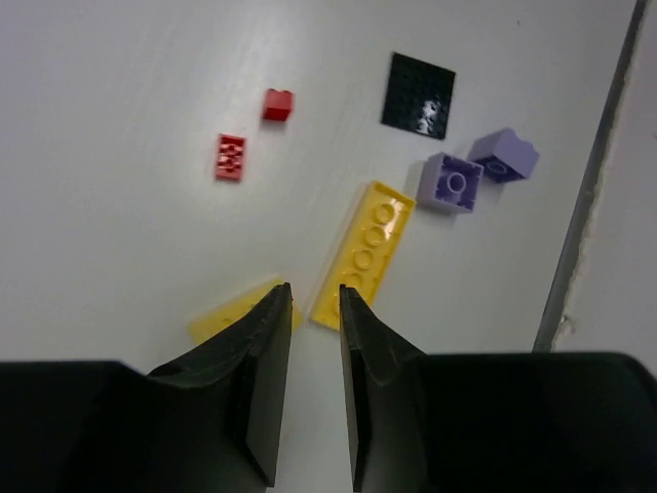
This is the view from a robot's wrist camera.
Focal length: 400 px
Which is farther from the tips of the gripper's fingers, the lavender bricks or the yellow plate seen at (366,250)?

the lavender bricks

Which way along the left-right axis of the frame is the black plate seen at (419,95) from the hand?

right

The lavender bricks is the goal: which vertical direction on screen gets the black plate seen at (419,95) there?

down

